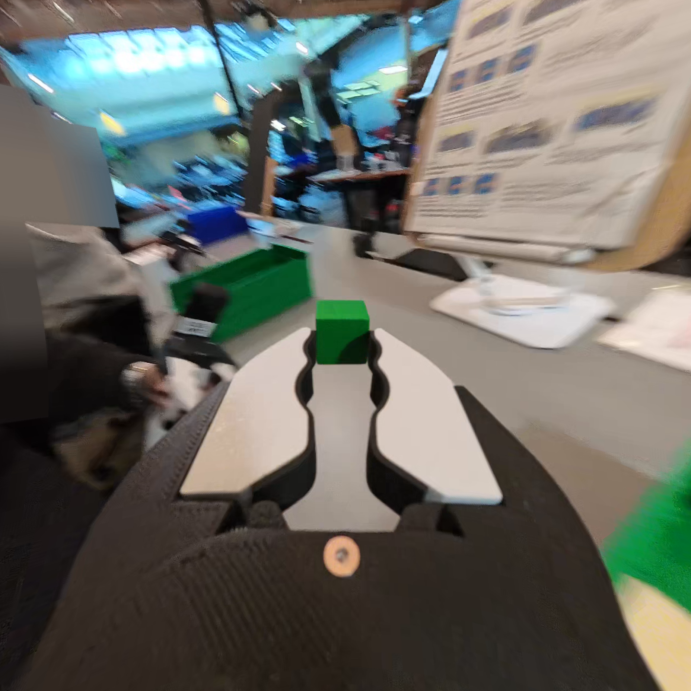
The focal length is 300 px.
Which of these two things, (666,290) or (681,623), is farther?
(666,290)

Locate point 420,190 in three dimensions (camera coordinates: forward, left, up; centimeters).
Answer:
(48.2, -11.9, 24.7)

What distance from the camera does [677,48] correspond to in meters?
0.267

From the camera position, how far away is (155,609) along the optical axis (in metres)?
0.043

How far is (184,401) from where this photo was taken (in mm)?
305

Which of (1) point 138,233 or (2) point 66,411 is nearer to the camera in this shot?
(2) point 66,411

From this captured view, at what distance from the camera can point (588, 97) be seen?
1.033 ft

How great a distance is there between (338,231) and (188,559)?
1.224 m

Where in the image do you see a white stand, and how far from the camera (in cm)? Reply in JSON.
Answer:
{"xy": [520, 308], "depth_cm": 49.1}

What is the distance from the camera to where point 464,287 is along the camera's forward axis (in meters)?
0.598

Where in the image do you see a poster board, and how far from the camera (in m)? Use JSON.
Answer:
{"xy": [547, 119], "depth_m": 0.343}

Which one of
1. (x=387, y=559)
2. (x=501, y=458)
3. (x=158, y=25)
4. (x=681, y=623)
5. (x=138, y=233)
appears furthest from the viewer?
(x=158, y=25)

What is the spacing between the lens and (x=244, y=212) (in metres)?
1.373

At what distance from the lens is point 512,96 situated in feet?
1.216

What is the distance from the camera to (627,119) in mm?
293

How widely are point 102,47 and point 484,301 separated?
22.972 feet

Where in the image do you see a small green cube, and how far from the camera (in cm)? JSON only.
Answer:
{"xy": [341, 341], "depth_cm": 14.1}

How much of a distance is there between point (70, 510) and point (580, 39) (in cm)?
71.9

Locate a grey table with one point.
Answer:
[470, 378]

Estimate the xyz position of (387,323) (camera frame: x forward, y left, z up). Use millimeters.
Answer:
(558, -77, 40)

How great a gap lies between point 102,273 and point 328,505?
112.8 centimetres
